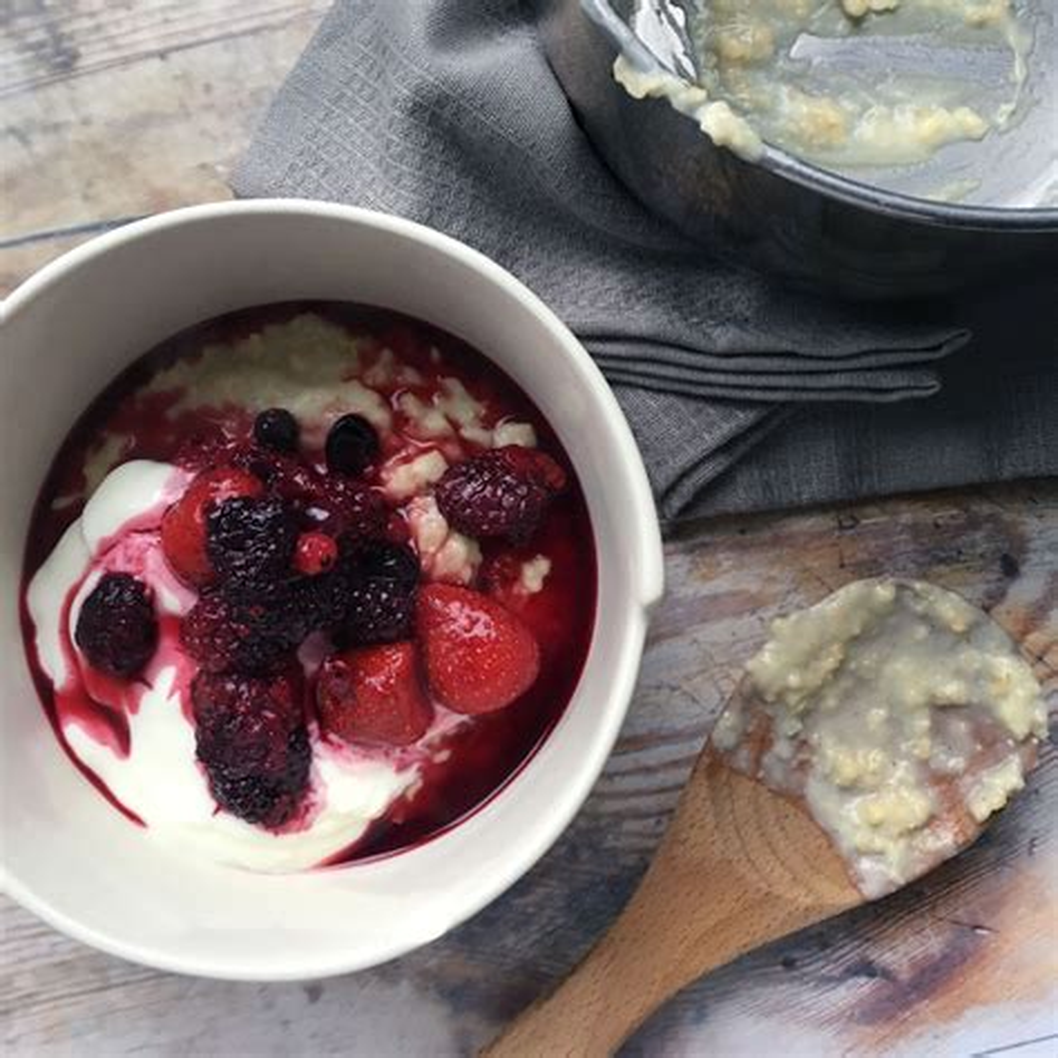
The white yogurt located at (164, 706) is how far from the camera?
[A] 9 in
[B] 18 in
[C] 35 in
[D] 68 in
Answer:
B
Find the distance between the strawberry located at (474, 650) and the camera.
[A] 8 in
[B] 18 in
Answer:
B
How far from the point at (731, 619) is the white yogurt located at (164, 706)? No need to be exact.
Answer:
5 in.
